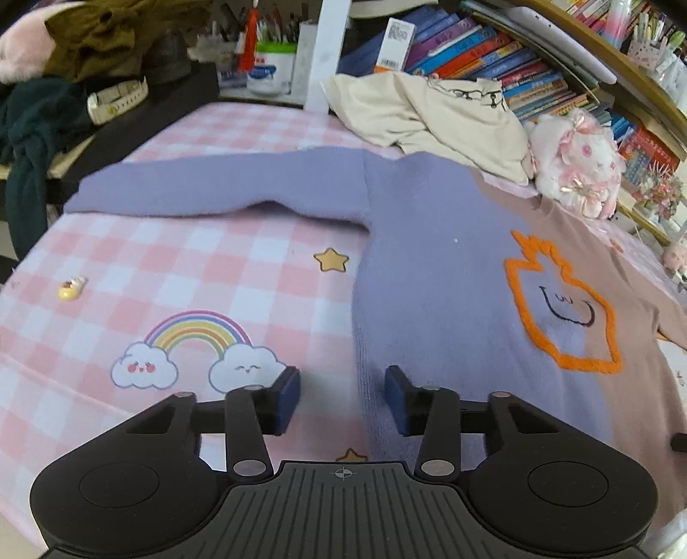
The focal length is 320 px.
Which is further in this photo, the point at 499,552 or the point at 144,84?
the point at 144,84

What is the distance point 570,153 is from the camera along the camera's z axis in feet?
1.253

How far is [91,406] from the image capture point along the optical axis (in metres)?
0.127

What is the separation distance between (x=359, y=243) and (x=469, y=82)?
41.3cm

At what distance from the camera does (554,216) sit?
1.215ft

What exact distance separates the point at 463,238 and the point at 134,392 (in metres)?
0.283

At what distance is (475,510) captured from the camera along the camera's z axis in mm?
46

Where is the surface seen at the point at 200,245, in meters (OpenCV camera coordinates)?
(-0.108, -0.037, 0.220)

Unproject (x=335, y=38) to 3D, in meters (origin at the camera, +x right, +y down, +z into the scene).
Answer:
(-0.014, -0.382, 0.363)

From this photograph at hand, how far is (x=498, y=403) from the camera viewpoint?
0.282 ft

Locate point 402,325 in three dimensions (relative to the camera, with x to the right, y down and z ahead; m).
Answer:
(0.036, 0.019, 0.200)

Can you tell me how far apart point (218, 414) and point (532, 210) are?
1.425ft

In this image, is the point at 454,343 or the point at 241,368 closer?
the point at 241,368

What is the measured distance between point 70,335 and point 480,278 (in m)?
0.305

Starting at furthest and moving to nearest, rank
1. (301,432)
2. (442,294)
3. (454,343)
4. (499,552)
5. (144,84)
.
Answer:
(144,84) > (442,294) > (454,343) > (301,432) > (499,552)

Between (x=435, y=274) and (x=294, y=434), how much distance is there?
156mm

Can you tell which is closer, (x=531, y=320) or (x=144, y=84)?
(x=531, y=320)

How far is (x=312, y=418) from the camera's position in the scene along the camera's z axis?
0.157 m

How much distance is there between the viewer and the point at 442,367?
179 millimetres

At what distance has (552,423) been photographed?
0.071 m

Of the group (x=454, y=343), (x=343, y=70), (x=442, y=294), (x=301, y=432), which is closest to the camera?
(x=301, y=432)

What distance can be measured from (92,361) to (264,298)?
119 millimetres

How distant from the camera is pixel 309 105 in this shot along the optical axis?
45.1cm
